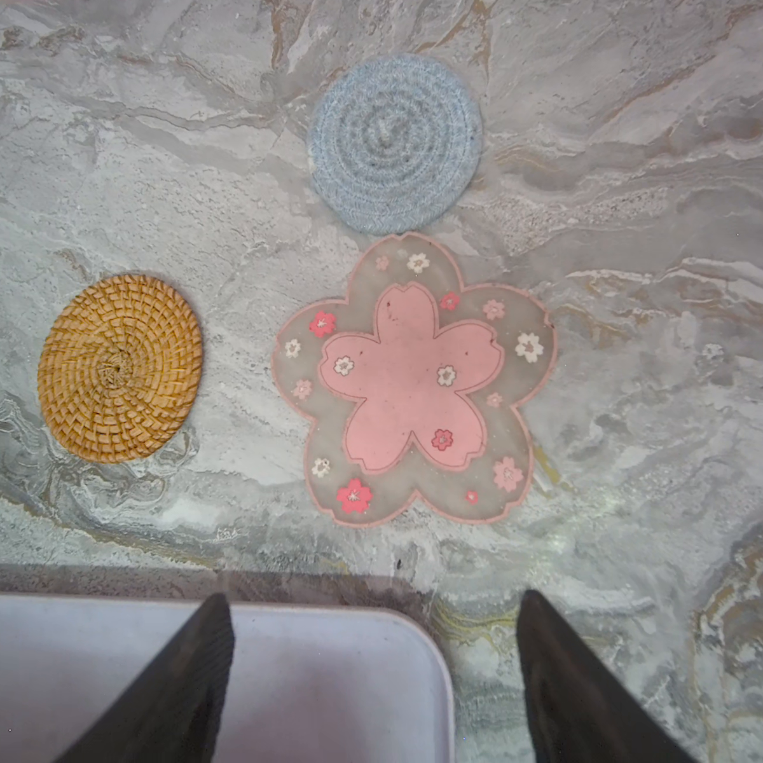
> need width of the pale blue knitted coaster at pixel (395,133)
Around 103mm across.
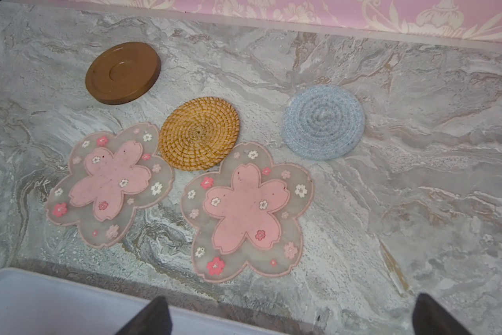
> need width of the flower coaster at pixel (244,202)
Around 142mm across.
